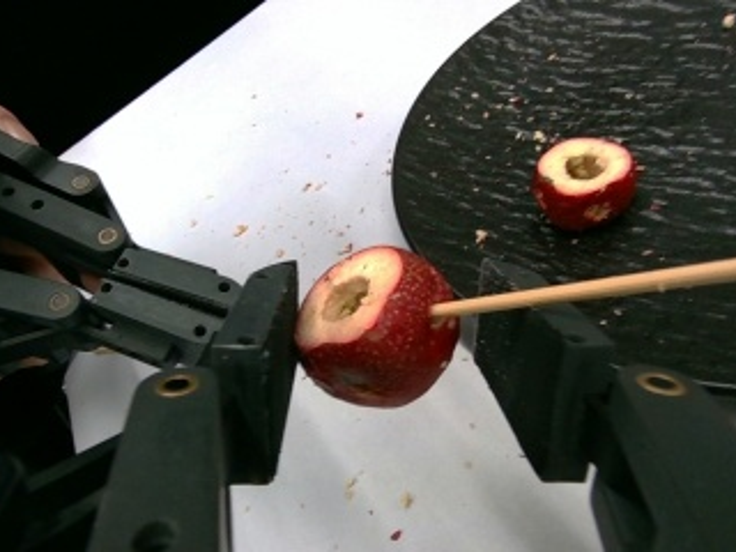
Input: Camera distance of the cored red fruit at pixel [371, 334]? Roughly is fine.
Output: Roughly 8 cm.
Input: Straight-line distance, the cored red fruit at pixel [371, 334] to the spot at pixel [447, 405]? Roughly is fine.
Output: They're about 8 cm apart.
Input: distance camera the spot at pixel [458, 514]
Roughly is fine.
Output: That's 14 cm.
Input: Tell me the distance from the viewpoint to the spot at pixel [231, 373]. Roughly is fine.
Output: Somewhere near 7 cm.
Input: Need depth of the spot at pixel [474, 376] from the camera. Roughly is fine.
Output: The camera is 16 cm from the spot at pixel [474, 376].
Input: Is the spot at pixel [612, 74] nearer to the camera than the spot at pixel [447, 405], or the other way round?
Output: Should be the spot at pixel [447, 405].
